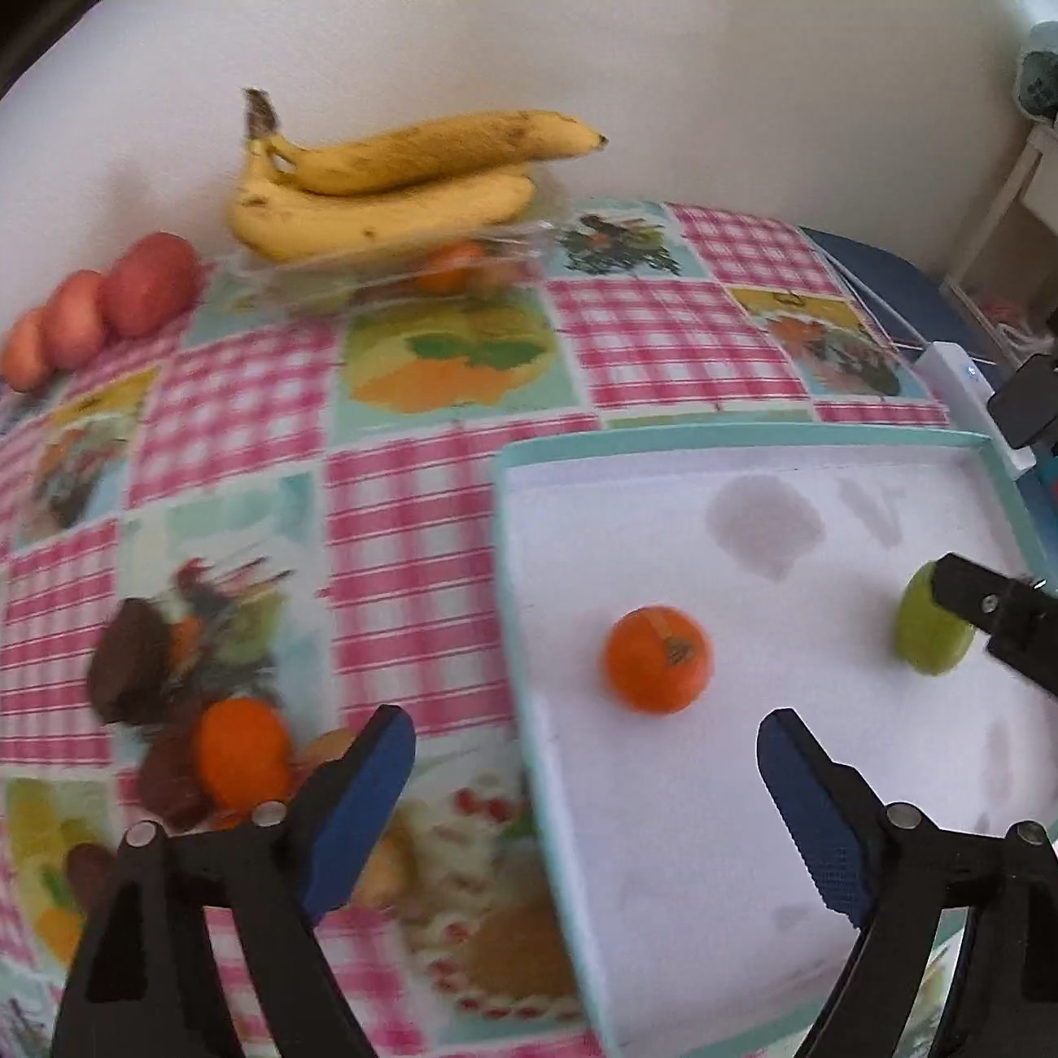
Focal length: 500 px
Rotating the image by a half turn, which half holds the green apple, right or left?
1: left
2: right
1
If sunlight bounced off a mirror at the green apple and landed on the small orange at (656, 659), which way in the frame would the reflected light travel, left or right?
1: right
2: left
2
